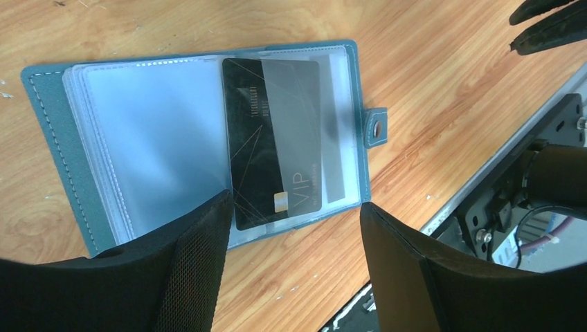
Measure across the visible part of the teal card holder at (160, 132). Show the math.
Real size ~ 16.9 cm
Edge pixels: (55, 163), (386, 136)
Size in the image = sqrt((386 - 55)**2 + (163 - 136)**2) = 332 px
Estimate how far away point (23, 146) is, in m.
0.12
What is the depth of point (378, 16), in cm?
18.5
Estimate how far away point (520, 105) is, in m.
0.27
